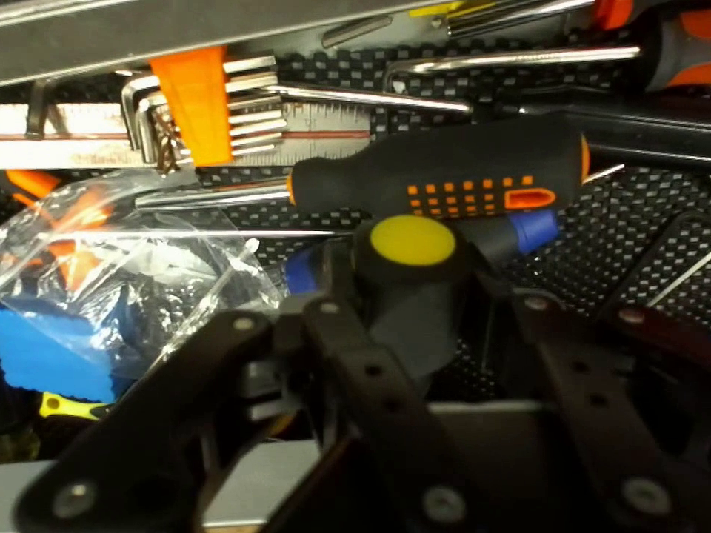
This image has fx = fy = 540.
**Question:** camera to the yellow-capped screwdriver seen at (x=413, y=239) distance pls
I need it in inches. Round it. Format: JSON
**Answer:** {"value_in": 7}

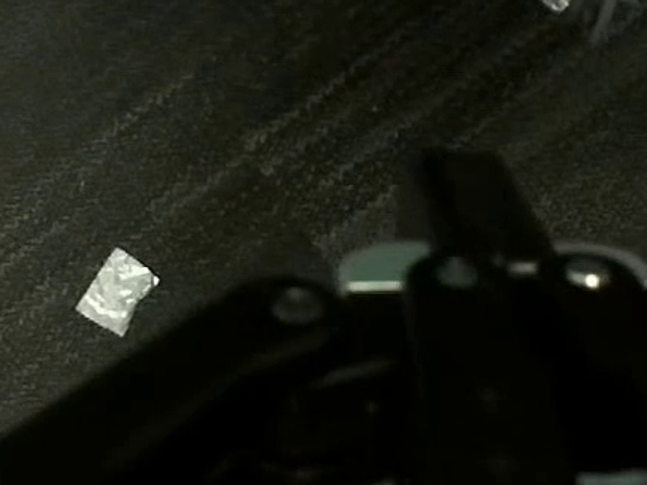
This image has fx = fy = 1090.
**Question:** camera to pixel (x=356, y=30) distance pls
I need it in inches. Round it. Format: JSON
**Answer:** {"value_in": 36}

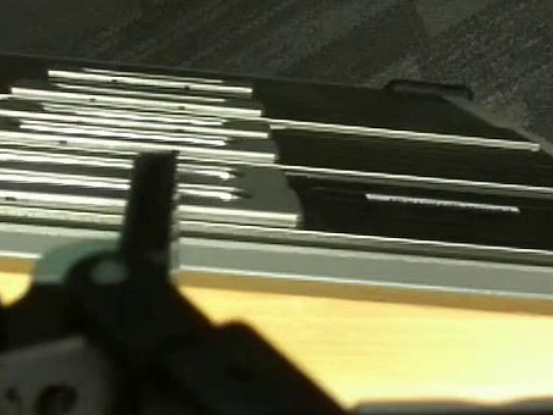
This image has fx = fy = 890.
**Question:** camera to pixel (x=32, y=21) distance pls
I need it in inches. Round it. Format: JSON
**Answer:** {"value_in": 47}

